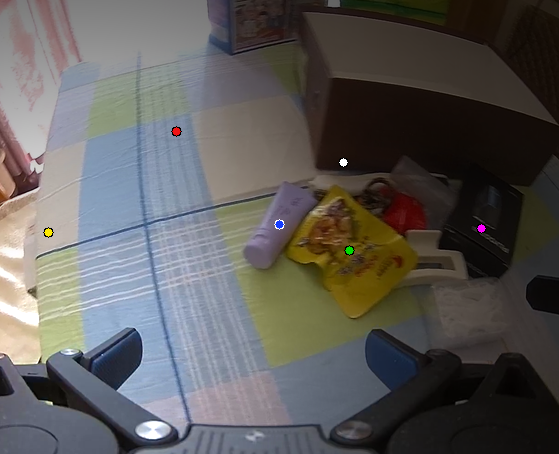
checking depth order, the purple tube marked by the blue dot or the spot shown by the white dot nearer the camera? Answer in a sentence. The purple tube marked by the blue dot sits closer.
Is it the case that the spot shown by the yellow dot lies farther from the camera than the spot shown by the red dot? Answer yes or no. No.
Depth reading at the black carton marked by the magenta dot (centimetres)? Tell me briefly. 29.8 cm.
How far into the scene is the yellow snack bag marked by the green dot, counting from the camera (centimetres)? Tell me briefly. Around 28.8 cm.
